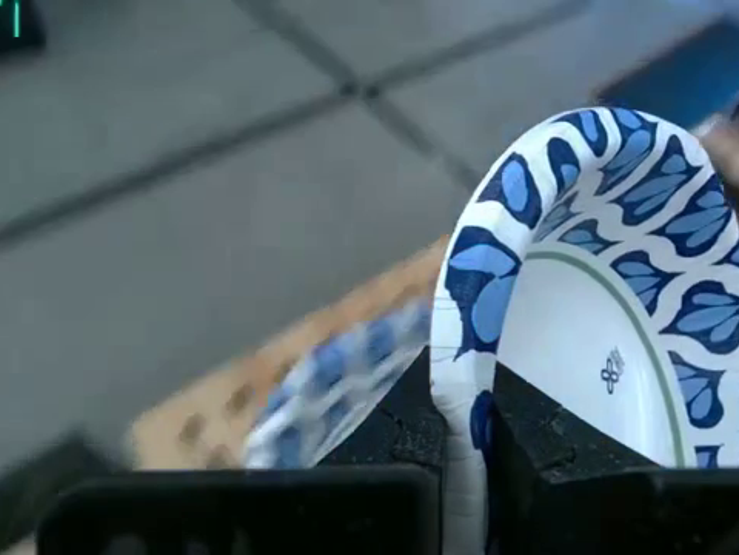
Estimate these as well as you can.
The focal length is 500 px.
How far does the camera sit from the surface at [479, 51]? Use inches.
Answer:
92 inches
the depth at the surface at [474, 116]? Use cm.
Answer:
204 centimetres
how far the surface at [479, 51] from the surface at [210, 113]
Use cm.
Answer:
127 centimetres
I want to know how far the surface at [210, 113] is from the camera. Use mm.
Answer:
1939 millimetres
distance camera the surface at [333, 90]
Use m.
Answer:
2.08 metres
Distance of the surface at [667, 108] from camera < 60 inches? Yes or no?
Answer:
No
